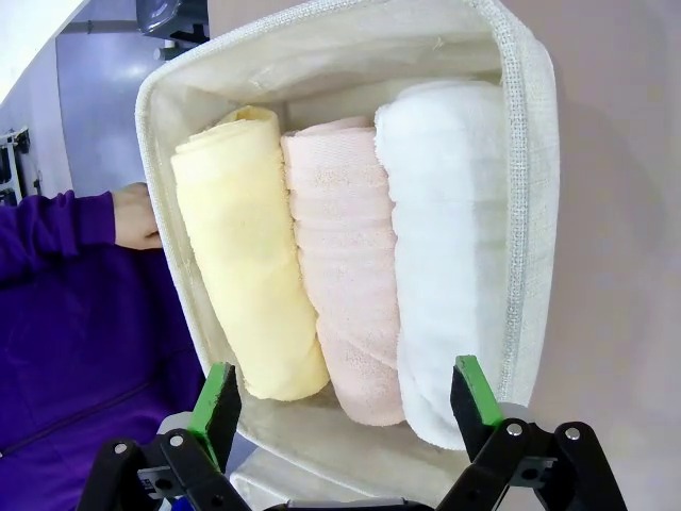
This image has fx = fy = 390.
1. Let's figure out how wide the yellow towel @ (250, 261) is. I need it in millimeters. Digits only.
67
2. between the basket @ (526, 193) and the pink towel @ (342, 257) which is further from camera
pink towel
